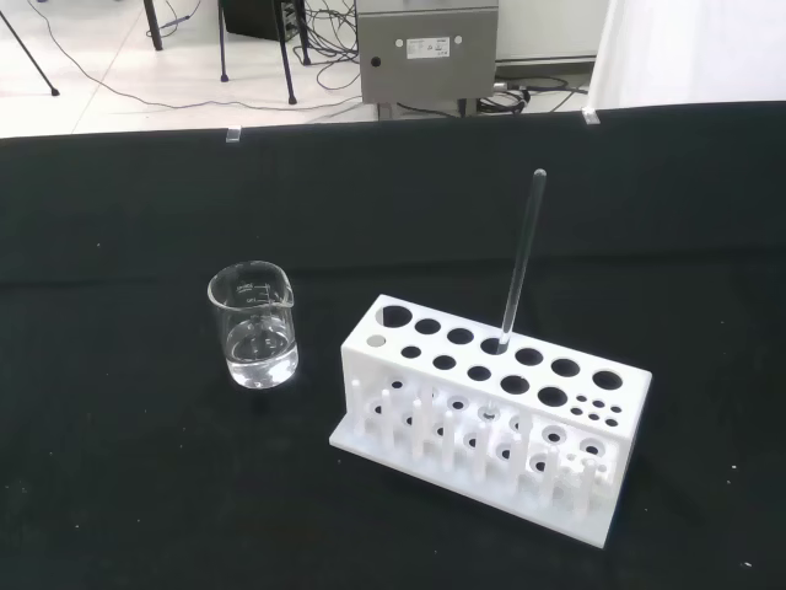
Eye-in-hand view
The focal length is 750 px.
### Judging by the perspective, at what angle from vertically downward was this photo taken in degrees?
50 deg

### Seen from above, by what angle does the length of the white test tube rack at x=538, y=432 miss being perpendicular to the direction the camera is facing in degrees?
27 deg

